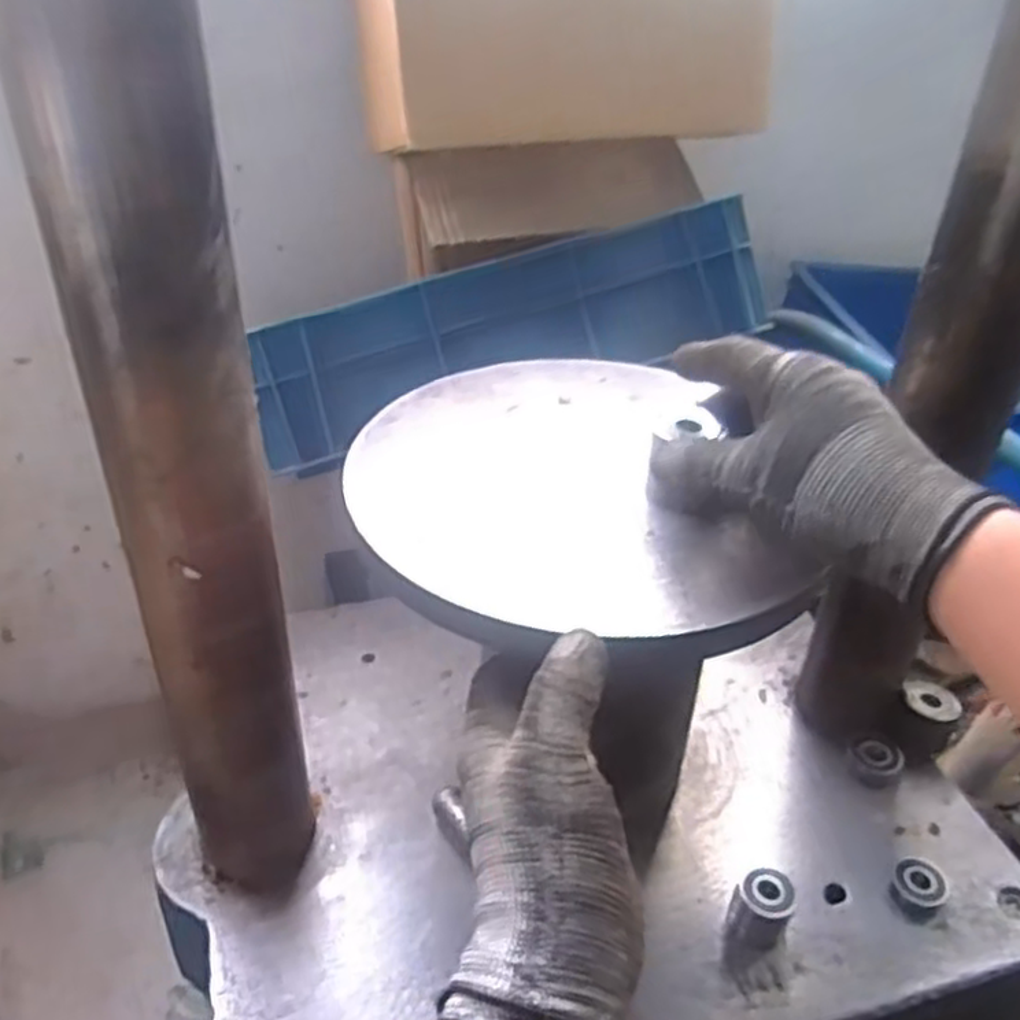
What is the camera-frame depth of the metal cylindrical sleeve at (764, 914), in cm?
49.2
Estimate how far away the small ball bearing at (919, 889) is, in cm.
52.1
